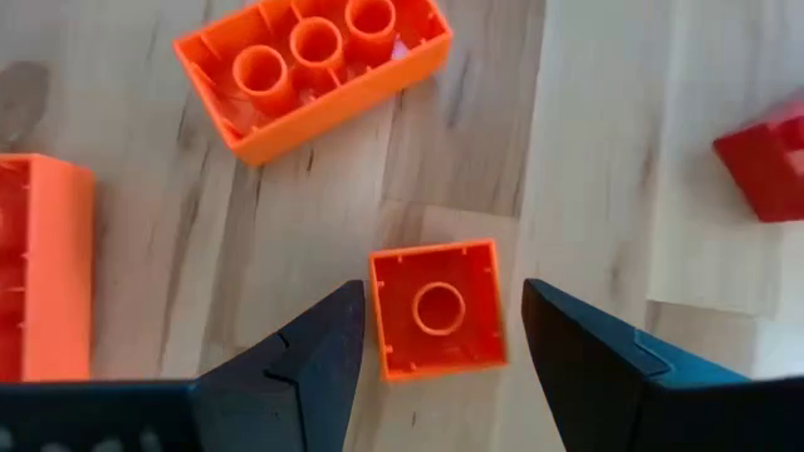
If I poke the right side of the orange block seen at (434,281), as seen in the image, does it move closer to the red block seen at (760,152)?
a) yes b) no
Answer:
b
If the red block seen at (760,152) were pushed to the right in the image, would it end up nearer the photo's centre?
a) yes b) no
Answer:
b
